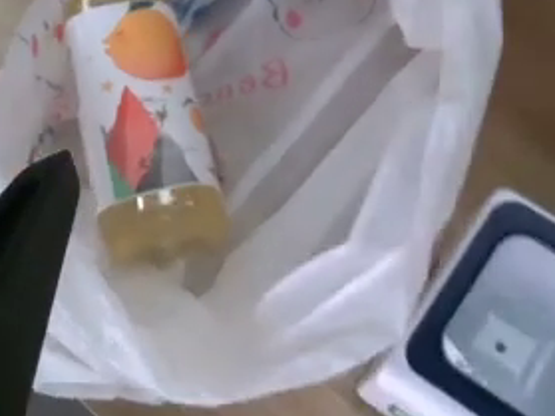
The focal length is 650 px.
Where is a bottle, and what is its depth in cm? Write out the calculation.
Location: (150, 154)
Endpoints: (79, 115), (192, 89)
Apparent span = √((192 − 79)² + (115 − 89)²) = 116 px
Actual span ≈ 5.6 cm
Depth = focal length × actual span ÷ apparent span = 650 × 5.6 ÷ 116 = 31.4 cm
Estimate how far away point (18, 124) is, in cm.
29.5
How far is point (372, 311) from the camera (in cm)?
23.5
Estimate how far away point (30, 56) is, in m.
0.318
